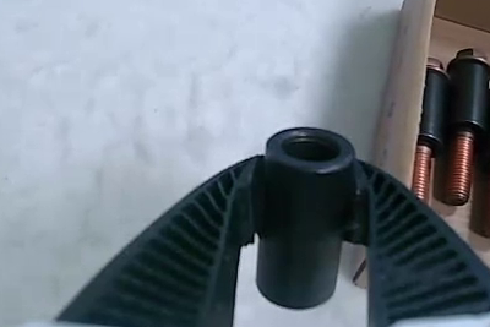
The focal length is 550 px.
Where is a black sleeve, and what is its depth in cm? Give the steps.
Position in the image: (300, 225)
Edge pixels: (282, 307), (323, 130)
Apparent size = √((323 − 282)² + (307 − 130)²) = 182 px
True size ≈ 4.4 cm
Distance = focal length × true size ÷ apparent size = 550 × 4.4 ÷ 182 = 13.3 cm
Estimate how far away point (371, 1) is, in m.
0.289
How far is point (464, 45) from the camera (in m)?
0.279
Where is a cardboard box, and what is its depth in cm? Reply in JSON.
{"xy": [413, 48], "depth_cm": 20.8}
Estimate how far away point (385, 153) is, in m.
0.195
